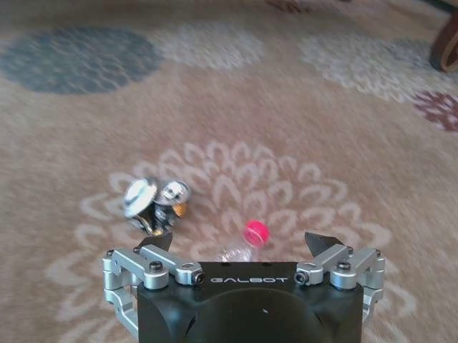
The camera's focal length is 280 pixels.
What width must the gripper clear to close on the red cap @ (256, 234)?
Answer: 32 mm
